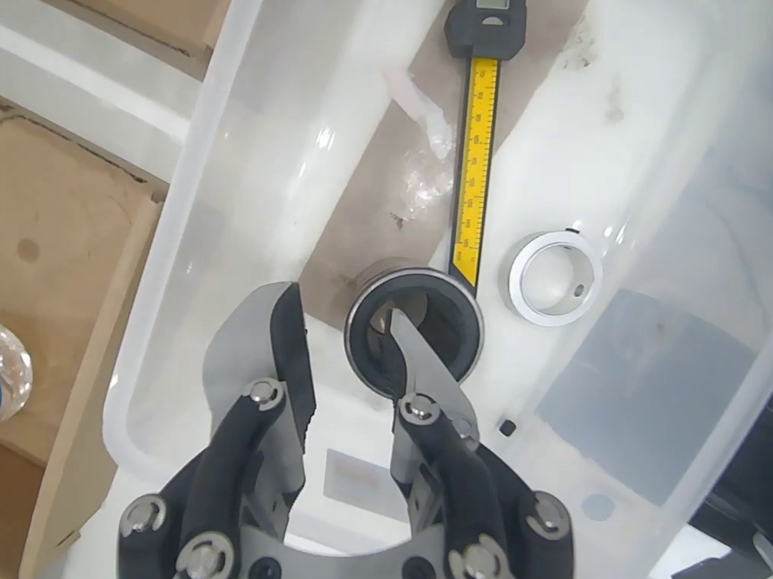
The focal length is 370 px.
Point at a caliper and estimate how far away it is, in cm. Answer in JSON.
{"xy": [483, 47], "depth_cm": 16.1}
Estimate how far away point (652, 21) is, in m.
0.169
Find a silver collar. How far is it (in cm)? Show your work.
Pixel: (520, 285)
Edge pixels: (555, 231), (555, 327)
Span in pixels = 327 - 231 = 96 px
True span ≈ 5.0 cm
Distance from the camera = focal length × true span / span in pixels = 370 × 5.0 / 96 = 19.3 cm
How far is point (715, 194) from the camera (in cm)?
18.4
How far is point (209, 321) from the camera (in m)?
0.207
